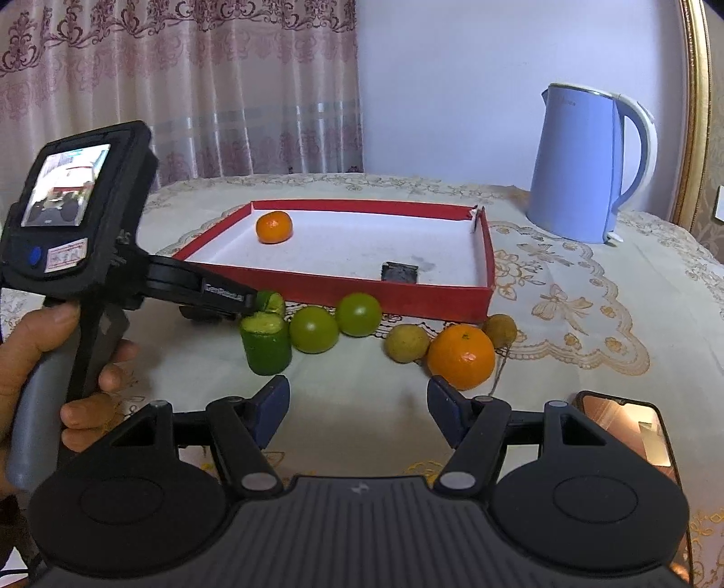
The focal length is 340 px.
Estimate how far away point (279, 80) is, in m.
1.011
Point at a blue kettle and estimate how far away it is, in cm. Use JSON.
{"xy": [583, 167], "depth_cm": 37.0}
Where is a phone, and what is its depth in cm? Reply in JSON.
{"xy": [634, 434], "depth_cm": 14.9}
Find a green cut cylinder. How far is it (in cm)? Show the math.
Position in the image: (266, 343)
Edges: (243, 347), (290, 339)
Span in the image = sqrt((290 - 243)^2 + (347 - 339)^2) = 48 px
Actual span ≈ 3.3 cm
Depth = focal length * actual span / span in the image = 340 * 3.3 / 48 = 23.4 cm
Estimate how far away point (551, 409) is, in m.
0.079
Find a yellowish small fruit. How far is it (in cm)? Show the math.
Position in the image: (406, 343)
Edges: (396, 362), (415, 325)
Span in the image = sqrt((415 - 396)^2 + (362 - 325)^2) = 42 px
Actual span ≈ 2.9 cm
Depth = focal length * actual span / span in the image = 340 * 2.9 / 42 = 23.5 cm
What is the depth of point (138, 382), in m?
0.214
